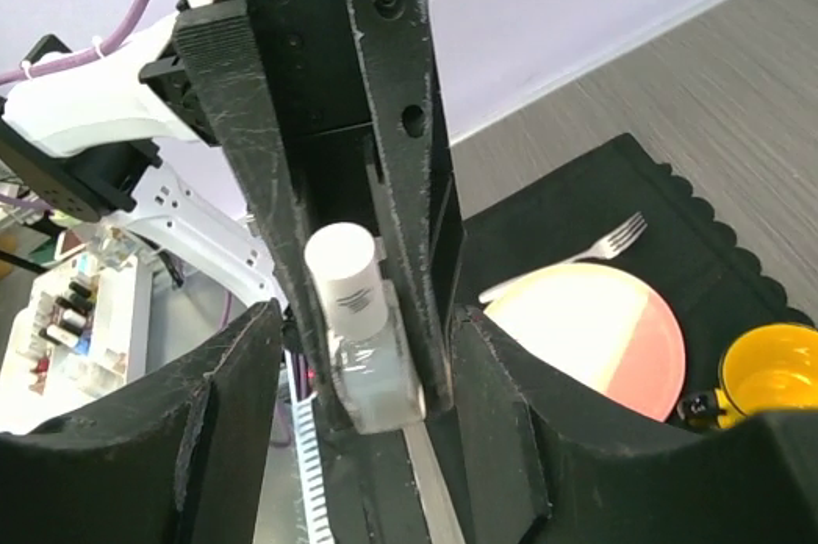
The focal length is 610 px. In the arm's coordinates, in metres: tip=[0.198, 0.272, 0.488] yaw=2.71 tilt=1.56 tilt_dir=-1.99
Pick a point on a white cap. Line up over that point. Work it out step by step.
White cap: pixel (343, 263)
Where the gripper would land: (363, 313)
Error right in the image ≈ 0.001 m
Error up in the image ≈ 0.005 m
Image right, in the arm's axes = (cos(yaw), sin(yaw)) = (cos(2.71), sin(2.71)) = (-0.908, 0.418)
Image up, in the arm's axes = (-sin(yaw), cos(yaw)) = (-0.418, -0.908)
Move = error right × image right + error up × image up = 0.001 × (-0.908, 0.418) + 0.005 × (-0.418, -0.908) = (-0.003, -0.004) m
Goal = tip + move = (0.198, 0.272) + (-0.003, -0.004) = (0.195, 0.268) m
Length of the move = √((-0.003)² + (-0.004)²) = 0.005 m
Lined up already (within 0.02 m)? 0.005 < 0.02, so yes
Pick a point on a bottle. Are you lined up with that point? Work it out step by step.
Bottle: pixel (377, 385)
Where the gripper would land: (363, 313)
Error right in the image ≈ -0.007 m (as if seen from straight overhead; perspective puts the point's pixel right of the landing spot)
Error up in the image ≈ -0.008 m
Image right, in the arm's axes = (cos(yaw), sin(yaw)) = (cos(2.71), sin(2.71)) = (-0.908, 0.418)
Image up, in the arm's axes = (-sin(yaw), cos(yaw)) = (-0.418, -0.908)
Move = error right × image right + error up × image up = -0.007 × (-0.908, 0.418) + (-0.008) × (-0.418, -0.908) = (0.010, 0.004) m
Goal = tip + move = (0.198, 0.272) + (0.010, 0.004) = (0.208, 0.276) m
Length of the move = √(0.010² + 0.004²) = 0.011 m
Lined up (within 0.02 m)? 0.011 < 0.02, so yes
